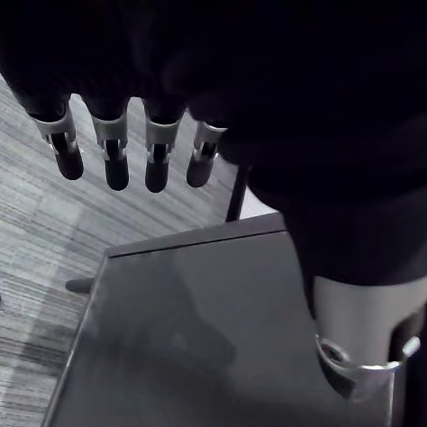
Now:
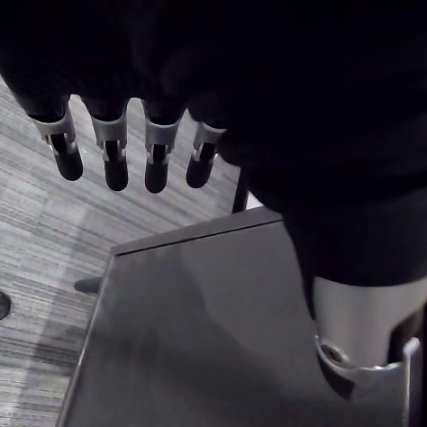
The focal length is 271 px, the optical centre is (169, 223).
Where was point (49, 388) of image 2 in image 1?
[35, 388]
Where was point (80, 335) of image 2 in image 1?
[69, 335]
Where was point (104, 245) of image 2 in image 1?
[97, 246]
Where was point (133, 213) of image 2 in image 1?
[128, 214]
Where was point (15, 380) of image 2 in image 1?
[1, 379]
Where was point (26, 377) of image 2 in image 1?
[12, 376]
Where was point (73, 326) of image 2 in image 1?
[62, 326]
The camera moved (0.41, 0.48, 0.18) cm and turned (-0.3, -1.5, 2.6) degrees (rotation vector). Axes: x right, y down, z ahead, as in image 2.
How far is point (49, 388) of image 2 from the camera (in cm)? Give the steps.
In image 1: (35, 388)
Lens distortion: small
Corrected for the turn = (35, 388) rotated by (0.3, 1.5, -2.6) degrees = (52, 390)
Disparity in x = 52 - 49 = 3 px, too small to triangulate
Depth ≈ 54.9 cm
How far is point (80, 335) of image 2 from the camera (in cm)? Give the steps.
In image 1: (69, 335)
Lens distortion: small
Corrected for the turn = (69, 335) rotated by (0.3, 1.5, -2.6) degrees = (82, 337)
Disparity in x = 82 - 80 = 2 px, too small to triangulate
Depth ≈ 59.2 cm
